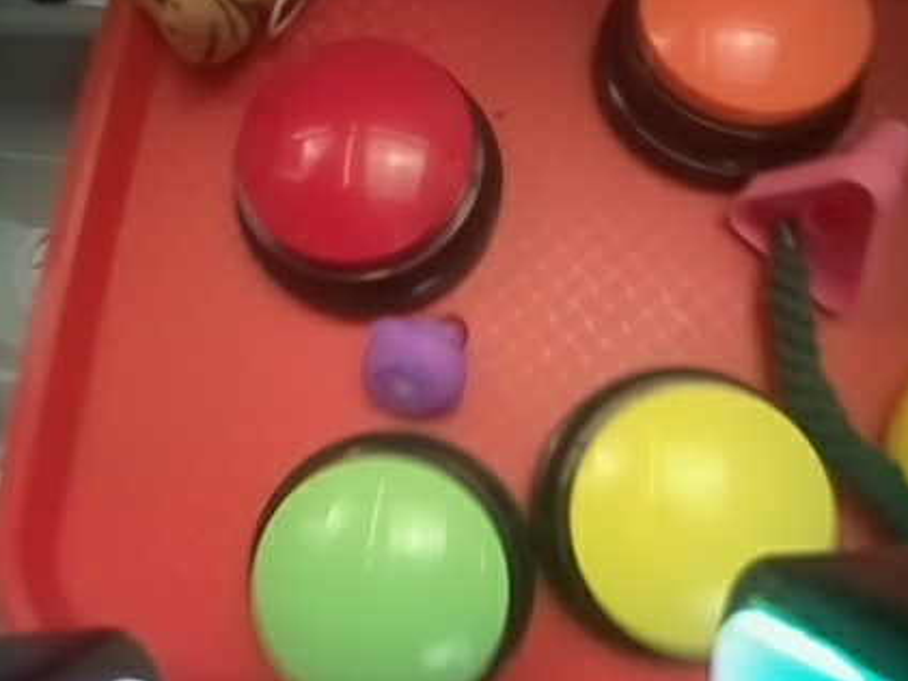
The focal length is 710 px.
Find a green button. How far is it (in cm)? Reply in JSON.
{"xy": [378, 570], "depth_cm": 18.6}
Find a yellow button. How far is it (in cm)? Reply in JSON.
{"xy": [699, 483], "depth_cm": 18.4}
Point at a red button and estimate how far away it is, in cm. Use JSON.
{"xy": [359, 139], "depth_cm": 19.7}
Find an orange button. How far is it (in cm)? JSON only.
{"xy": [755, 20], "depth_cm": 19.9}
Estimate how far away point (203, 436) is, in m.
0.229
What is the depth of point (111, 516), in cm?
22.8
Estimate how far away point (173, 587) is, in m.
0.224
